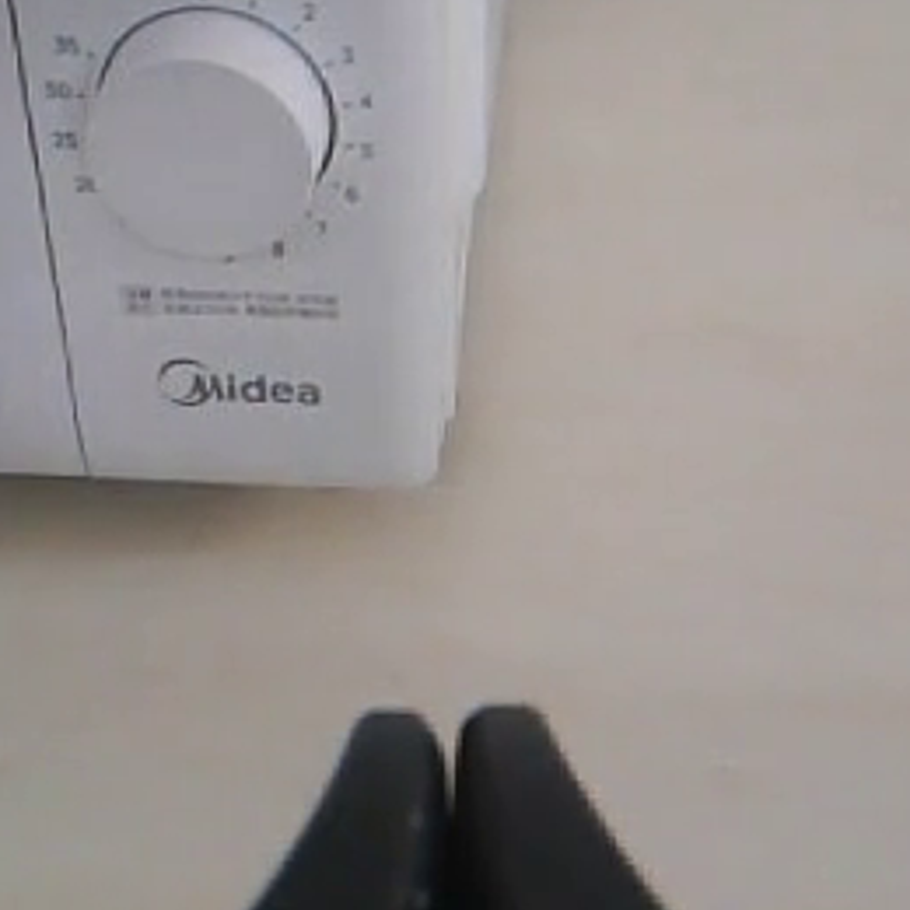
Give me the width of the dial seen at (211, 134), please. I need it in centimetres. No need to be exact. Roughly 4cm
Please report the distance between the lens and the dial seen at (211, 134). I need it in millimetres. Roughly 324mm
